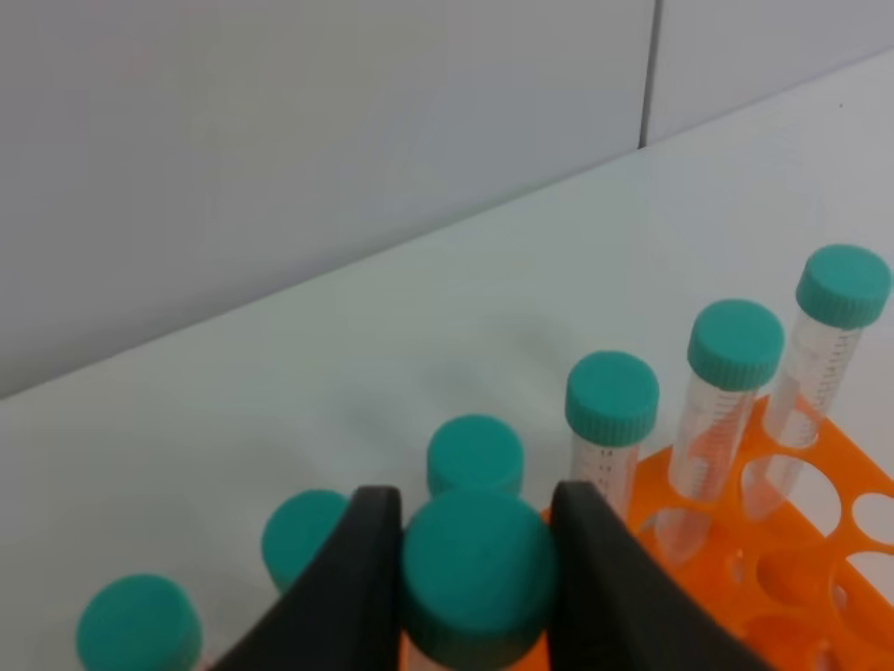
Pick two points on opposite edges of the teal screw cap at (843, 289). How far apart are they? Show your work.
Real size ≈ 2.5 cm
Edges: (829, 324), (860, 248)
Apparent size = √((860 - 829)² + (324 - 248)²) = 82 px
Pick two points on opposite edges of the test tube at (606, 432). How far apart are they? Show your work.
Real size ≈ 1.9 cm
Edges: (572, 428), (644, 438)
Apparent size = √((644 - 572)² + (438 - 428)²) = 73 px
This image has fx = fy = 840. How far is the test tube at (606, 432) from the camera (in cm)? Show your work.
Depth = focal length × real size / apparent size = 840 × 1.9 / 73 = 21.9 cm
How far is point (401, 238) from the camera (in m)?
0.47
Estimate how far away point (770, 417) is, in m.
0.29
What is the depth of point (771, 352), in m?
0.22
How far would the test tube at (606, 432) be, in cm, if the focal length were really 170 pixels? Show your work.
Depth = focal length × real size / apparent size = 170 × 1.9 / 73 = 4.4 cm
